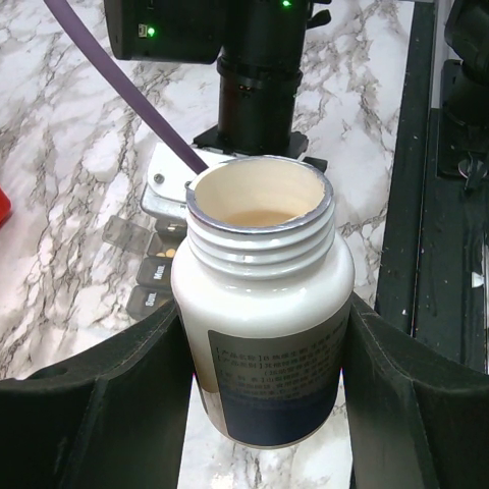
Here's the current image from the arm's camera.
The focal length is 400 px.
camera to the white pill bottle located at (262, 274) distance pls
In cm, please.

Judging by eye, the white pill bottle located at (262, 274) is 8.8 cm from the camera.

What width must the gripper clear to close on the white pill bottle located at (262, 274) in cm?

For the white pill bottle located at (262, 274), the width is 4.5 cm.

